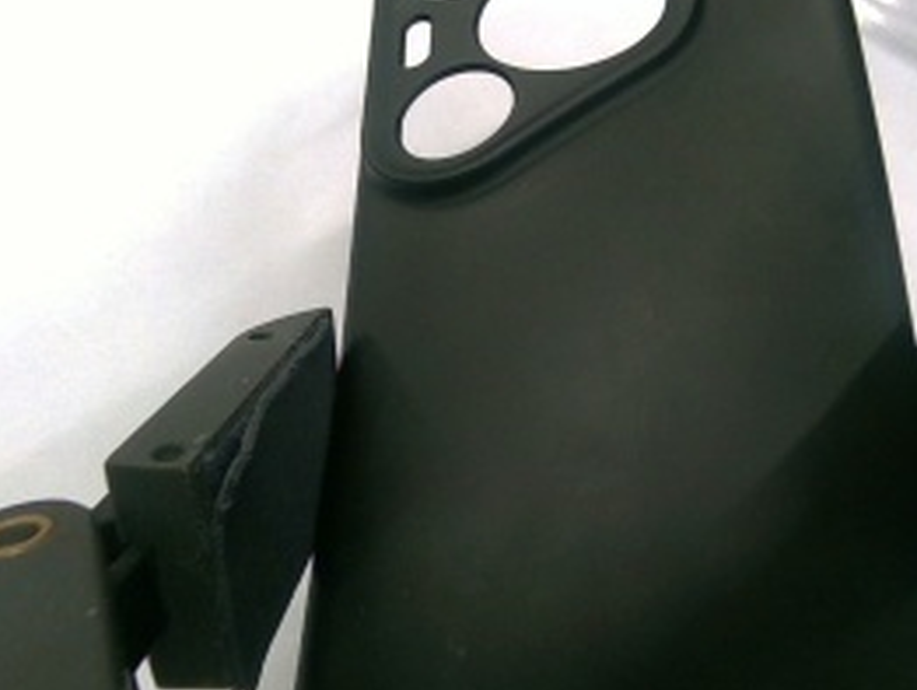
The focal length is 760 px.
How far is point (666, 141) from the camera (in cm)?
9.7
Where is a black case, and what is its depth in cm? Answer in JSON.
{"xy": [635, 576], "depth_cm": 7.8}
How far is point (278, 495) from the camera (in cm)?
7.9
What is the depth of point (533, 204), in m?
0.095
